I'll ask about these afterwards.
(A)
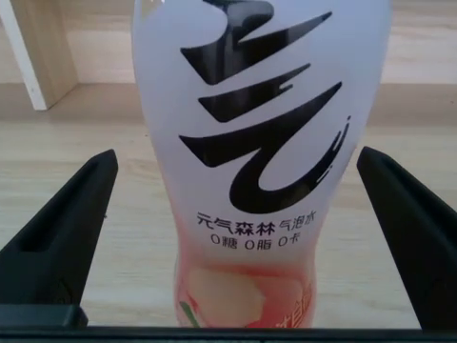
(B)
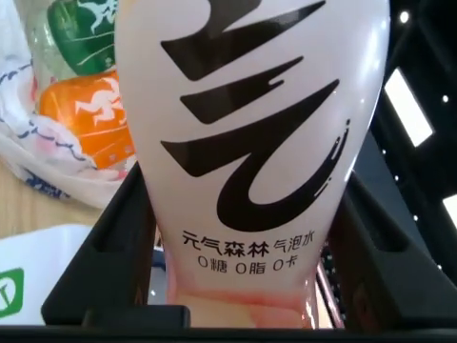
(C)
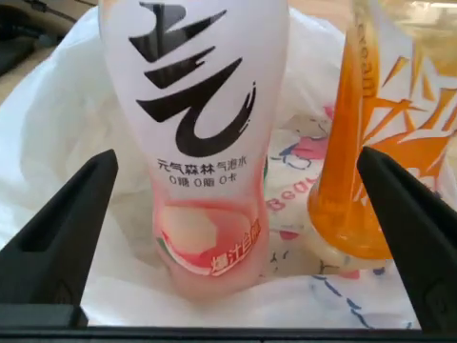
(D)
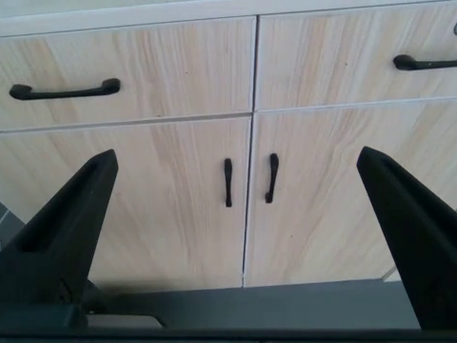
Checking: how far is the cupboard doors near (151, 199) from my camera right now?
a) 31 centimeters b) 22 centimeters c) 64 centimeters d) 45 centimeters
c
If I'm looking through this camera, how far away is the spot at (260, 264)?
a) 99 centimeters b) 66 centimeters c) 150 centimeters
a
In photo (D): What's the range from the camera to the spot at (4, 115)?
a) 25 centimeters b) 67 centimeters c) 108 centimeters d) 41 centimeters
d
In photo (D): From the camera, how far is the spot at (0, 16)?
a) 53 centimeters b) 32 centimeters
b
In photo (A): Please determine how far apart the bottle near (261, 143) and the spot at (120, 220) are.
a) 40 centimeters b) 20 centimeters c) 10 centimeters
b
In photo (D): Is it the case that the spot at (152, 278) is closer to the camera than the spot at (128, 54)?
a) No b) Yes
a
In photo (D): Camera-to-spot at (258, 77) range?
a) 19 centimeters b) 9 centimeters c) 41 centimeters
c
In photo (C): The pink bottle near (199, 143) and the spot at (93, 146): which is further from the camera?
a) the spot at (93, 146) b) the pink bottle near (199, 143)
a
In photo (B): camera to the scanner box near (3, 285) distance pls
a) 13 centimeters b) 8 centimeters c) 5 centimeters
a
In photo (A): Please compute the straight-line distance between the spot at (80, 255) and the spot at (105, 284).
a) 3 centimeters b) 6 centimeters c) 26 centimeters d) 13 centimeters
d
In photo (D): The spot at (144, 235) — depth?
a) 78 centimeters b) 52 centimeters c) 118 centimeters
a
